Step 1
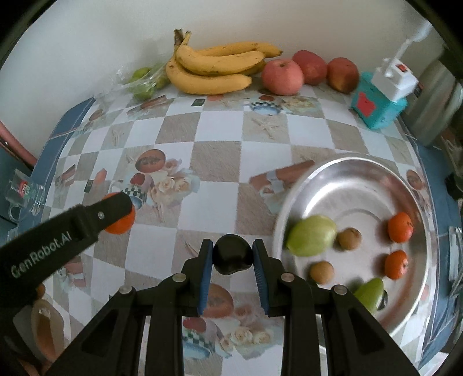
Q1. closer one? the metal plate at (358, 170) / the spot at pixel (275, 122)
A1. It looks like the metal plate at (358, 170) is nearer.

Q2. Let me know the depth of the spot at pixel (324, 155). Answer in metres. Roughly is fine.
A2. It's 0.21 m away.

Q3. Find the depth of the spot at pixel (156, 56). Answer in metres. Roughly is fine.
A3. Somewhere near 0.31 m.

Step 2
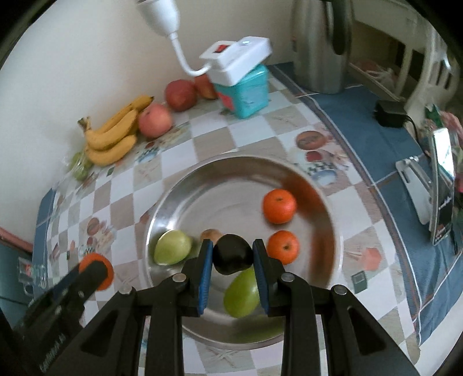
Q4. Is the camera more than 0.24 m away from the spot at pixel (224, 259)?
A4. No.

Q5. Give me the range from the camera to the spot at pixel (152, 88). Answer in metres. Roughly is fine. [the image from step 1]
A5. 0.29 m, roughly.

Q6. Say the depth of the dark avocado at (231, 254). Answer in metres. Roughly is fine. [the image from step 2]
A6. Approximately 0.11 m.

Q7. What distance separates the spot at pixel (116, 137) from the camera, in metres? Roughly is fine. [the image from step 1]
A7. That's 0.27 m.

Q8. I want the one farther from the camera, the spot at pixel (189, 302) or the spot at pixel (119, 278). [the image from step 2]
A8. Farther: the spot at pixel (119, 278)

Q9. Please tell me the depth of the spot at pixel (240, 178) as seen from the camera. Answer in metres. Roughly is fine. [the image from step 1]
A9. Estimated at 0.21 m.

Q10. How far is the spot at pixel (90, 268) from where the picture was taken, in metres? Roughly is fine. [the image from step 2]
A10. Maybe 0.10 m.

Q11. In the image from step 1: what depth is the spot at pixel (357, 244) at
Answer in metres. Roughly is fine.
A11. I'd estimate 0.15 m.

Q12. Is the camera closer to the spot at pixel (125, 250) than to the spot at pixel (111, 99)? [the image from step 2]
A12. Yes.

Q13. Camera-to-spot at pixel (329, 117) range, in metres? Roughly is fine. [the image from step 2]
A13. Approximately 0.26 m.

